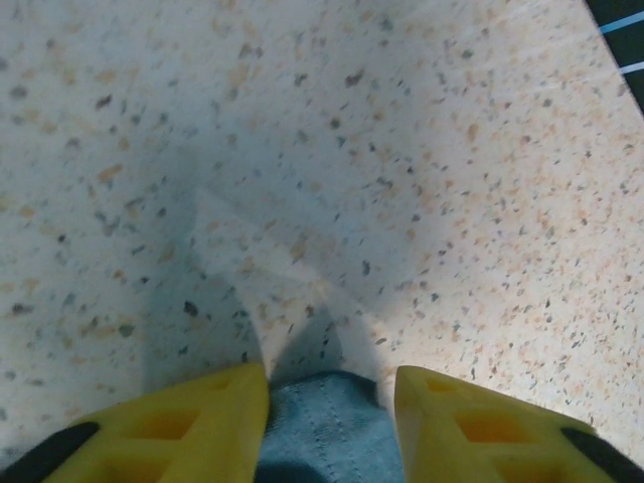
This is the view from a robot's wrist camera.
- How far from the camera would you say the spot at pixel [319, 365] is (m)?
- I'd say 0.100 meters.
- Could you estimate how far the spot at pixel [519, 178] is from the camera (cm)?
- The spot at pixel [519, 178] sits about 12.4 centimeters away.
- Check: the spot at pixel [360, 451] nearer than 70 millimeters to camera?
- No.
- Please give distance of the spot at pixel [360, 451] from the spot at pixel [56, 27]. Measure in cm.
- roughly 11.3 centimeters
